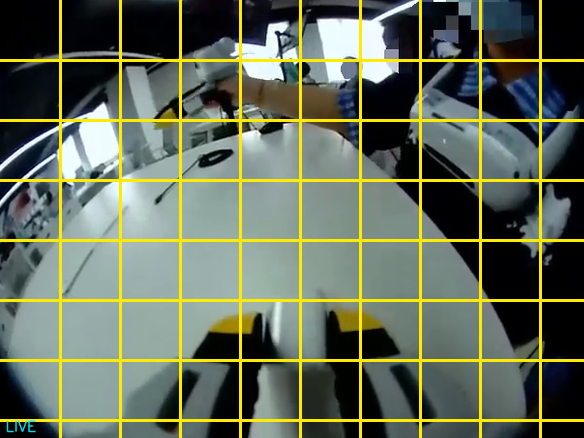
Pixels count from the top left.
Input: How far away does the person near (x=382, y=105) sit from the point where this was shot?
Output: around 29.8cm
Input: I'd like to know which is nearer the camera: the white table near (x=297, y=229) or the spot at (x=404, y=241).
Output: the spot at (x=404, y=241)
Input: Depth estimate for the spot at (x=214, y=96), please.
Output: around 30.4cm
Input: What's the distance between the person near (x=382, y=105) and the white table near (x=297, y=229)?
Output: around 27.7cm
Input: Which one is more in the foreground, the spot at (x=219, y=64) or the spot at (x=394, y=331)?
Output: the spot at (x=394, y=331)
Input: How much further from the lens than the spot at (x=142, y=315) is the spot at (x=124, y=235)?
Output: around 13.9cm
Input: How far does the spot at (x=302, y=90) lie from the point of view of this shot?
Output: around 33.9cm
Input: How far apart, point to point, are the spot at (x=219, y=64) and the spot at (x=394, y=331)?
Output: around 41.5cm
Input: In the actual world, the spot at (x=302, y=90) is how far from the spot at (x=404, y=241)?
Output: around 33.1cm
